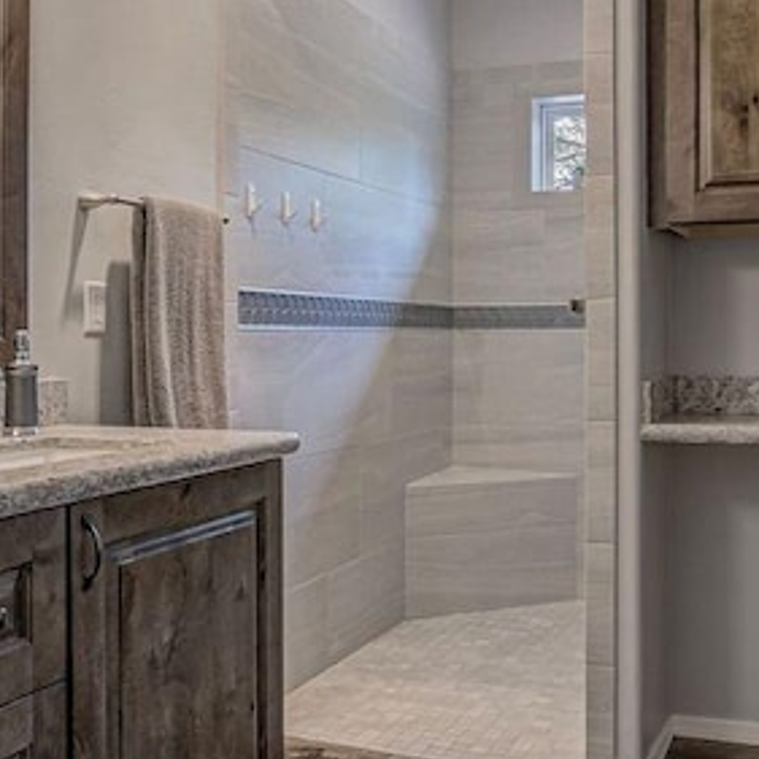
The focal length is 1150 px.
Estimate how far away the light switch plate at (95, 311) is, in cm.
276.2
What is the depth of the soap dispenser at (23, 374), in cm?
232.0
